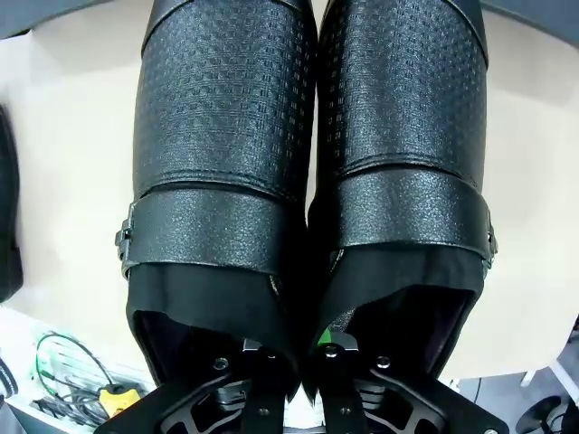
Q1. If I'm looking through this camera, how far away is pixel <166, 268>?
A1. Maybe 9.5 cm.

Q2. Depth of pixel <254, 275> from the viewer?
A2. Estimated at 9.6 cm.

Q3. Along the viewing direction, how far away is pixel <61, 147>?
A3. Roughly 28.7 cm from the viewpoint.

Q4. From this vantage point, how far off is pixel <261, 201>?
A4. Pixel <261, 201> sits about 9.9 cm away.

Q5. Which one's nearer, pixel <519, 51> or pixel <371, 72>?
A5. Closer: pixel <371, 72>

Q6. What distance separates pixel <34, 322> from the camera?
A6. The depth is 53.7 cm.

